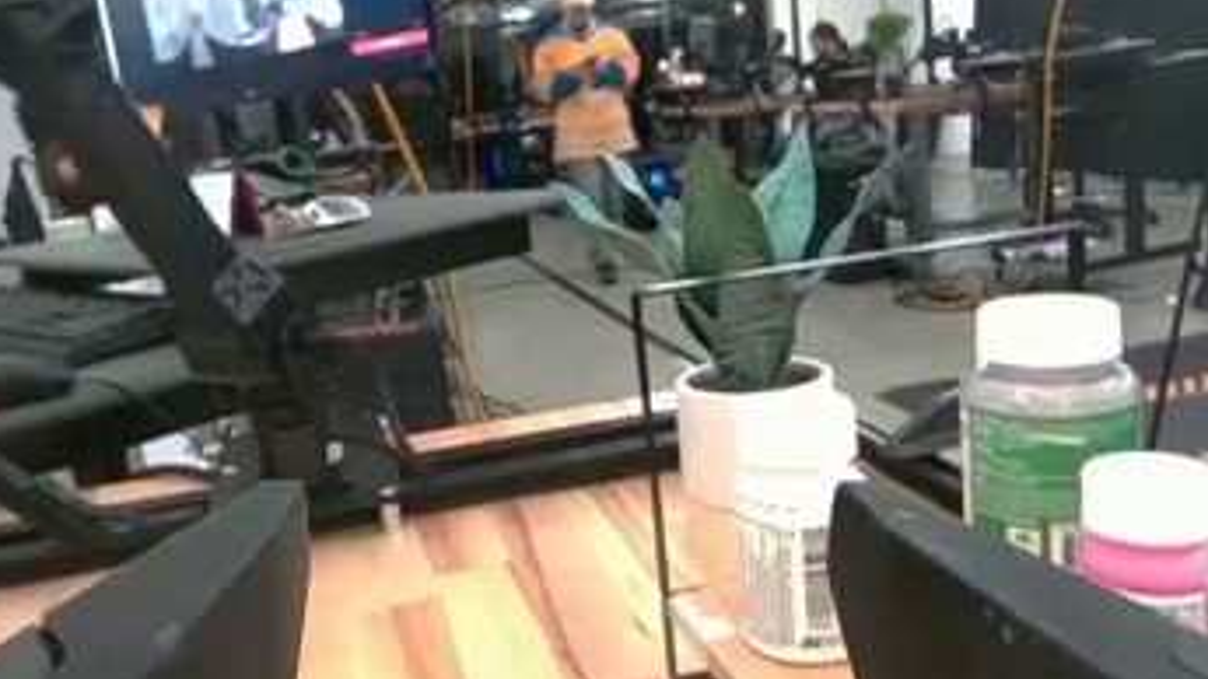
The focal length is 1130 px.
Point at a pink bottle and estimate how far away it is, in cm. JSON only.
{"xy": [1150, 491], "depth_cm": 34.7}
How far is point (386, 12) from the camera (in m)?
1.139
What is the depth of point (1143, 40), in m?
3.646
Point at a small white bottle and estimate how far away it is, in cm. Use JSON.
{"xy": [800, 467], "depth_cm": 40.6}
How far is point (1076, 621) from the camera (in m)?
0.074
